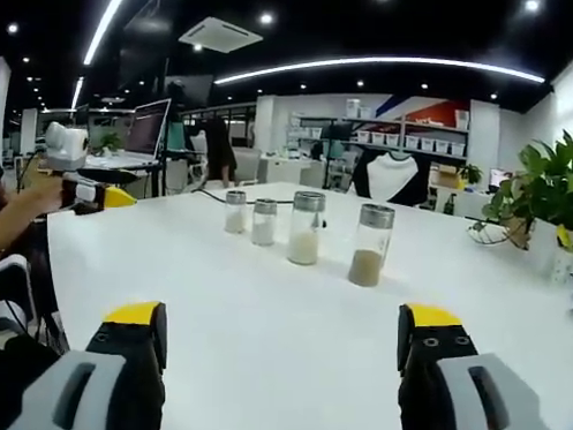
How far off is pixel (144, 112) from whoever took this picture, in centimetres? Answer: 86.5
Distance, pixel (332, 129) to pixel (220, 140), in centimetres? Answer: 228.1
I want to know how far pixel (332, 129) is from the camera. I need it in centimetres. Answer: 377.9
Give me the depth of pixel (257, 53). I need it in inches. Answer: 148.9
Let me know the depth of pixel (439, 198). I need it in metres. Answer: 2.426
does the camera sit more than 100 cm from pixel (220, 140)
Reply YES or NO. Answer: YES.
